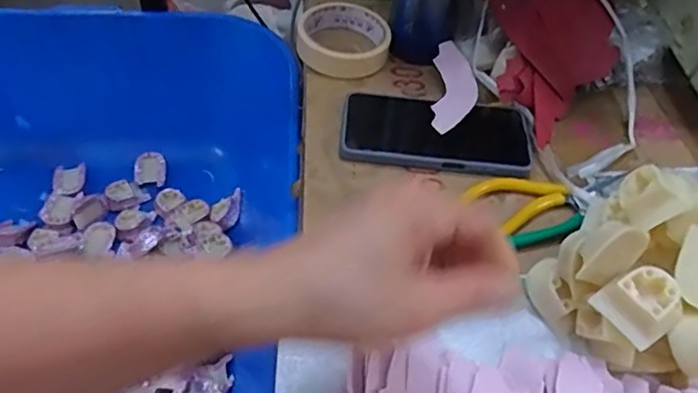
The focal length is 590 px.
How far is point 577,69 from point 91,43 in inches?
22.61

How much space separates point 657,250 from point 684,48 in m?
0.243

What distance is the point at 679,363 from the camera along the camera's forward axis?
0.361 m

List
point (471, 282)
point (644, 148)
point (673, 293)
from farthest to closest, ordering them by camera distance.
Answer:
point (644, 148), point (673, 293), point (471, 282)

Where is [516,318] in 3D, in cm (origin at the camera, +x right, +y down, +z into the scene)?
(11.8, 8.6, 41.6)

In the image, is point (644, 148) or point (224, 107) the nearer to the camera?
point (644, 148)

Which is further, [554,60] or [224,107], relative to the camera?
[224,107]

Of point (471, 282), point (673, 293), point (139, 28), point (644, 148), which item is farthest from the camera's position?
point (139, 28)

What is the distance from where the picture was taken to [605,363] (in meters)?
0.382

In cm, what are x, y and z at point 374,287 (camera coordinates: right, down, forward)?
(1.1, 3.8, 24.6)

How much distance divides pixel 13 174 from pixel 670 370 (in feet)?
2.527

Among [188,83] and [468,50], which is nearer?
[468,50]

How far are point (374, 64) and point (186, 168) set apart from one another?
1.118 ft

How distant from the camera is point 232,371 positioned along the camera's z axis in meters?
0.565

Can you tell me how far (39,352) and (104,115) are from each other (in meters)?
0.582

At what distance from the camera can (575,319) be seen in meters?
0.402

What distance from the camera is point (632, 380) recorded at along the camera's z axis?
370 mm

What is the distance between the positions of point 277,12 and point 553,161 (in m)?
0.659

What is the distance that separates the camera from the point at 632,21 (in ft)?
1.849

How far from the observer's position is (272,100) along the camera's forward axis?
75.1cm

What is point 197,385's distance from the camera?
0.545m

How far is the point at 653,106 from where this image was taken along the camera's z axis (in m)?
0.563

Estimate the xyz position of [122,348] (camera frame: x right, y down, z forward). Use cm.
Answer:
(-9.7, 6.5, 24.9)
